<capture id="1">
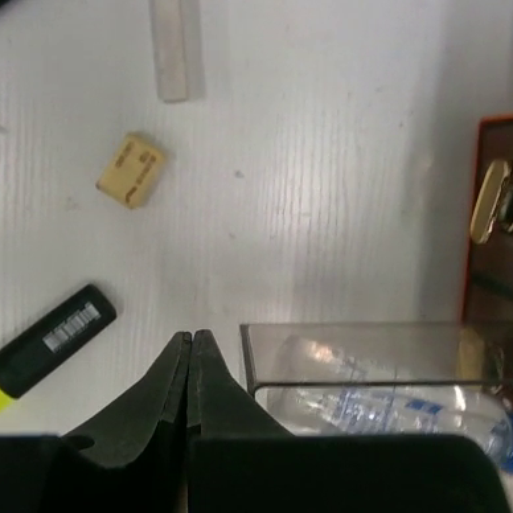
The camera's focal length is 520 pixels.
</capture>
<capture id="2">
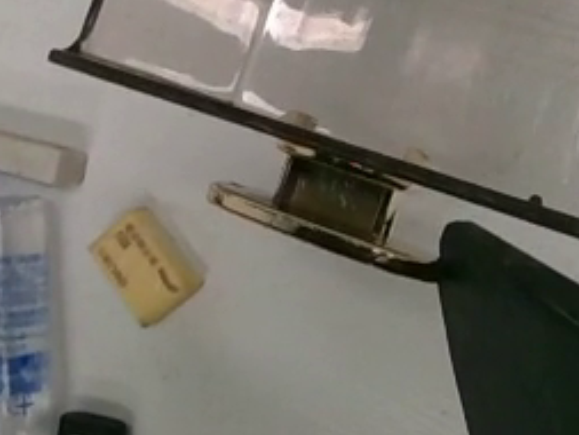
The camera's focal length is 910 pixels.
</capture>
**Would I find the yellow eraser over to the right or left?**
Left.

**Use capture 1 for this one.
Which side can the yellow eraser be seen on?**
Left.

